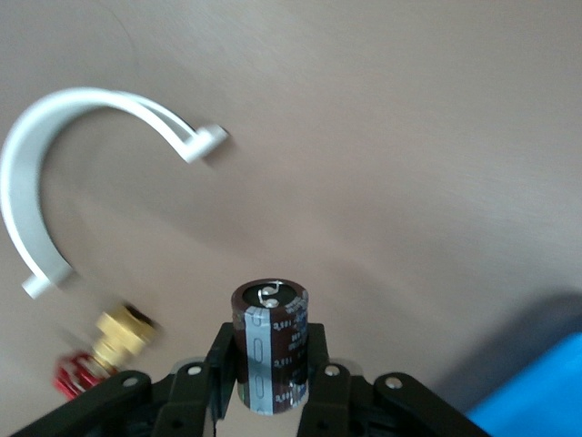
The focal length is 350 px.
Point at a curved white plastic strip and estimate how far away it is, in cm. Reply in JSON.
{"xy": [35, 129], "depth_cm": 24.1}
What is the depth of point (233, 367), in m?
0.146
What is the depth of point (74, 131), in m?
0.256
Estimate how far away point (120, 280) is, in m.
0.284
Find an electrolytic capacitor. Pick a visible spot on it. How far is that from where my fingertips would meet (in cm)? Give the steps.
Where the fingertips would meet: pixel (271, 355), depth ~ 16.4 cm
Electrolytic capacitor: pixel (269, 307), depth ~ 12.8 cm
Forward = object depth - fingertip depth = 12.8 - 16.4 = -3.6 cm
Right of the fingertips ~ 0.1 cm
Down from the fingertips ~ -3.1 cm
Total distance = sqrt(forward**2 + right**2 + down**2) = sqrt((-3.6)**2 + 0.1**2 + (-3.1)**2) = 4.8 cm
